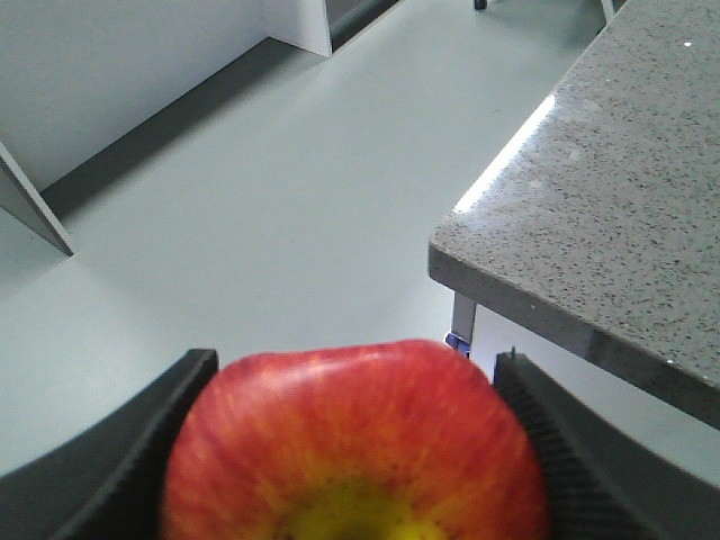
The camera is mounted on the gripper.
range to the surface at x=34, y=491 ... 7 cm
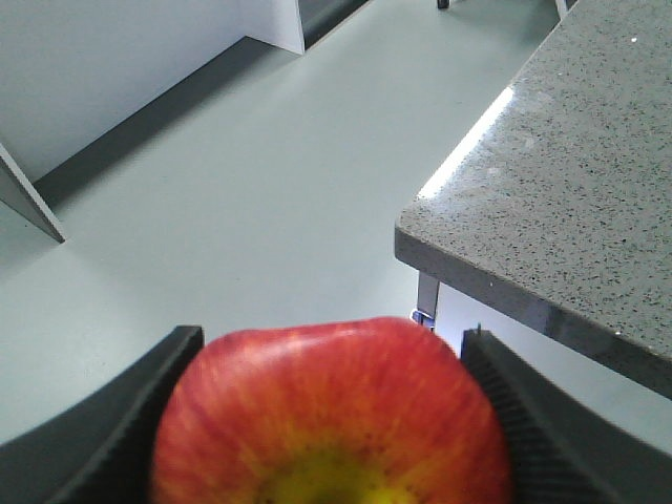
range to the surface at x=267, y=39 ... 219 cm
